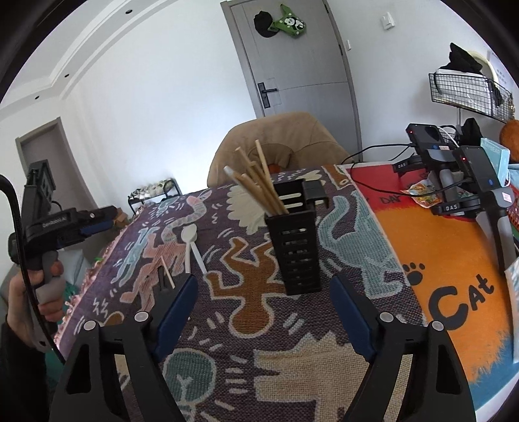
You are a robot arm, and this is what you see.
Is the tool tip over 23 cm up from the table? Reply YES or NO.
NO.
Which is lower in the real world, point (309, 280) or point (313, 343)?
Point (313, 343).
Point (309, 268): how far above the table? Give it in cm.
4 cm.
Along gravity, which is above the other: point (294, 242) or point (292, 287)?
Point (294, 242).
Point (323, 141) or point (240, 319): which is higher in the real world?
Point (323, 141).
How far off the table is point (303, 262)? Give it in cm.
6 cm.
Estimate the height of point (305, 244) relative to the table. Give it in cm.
8 cm.
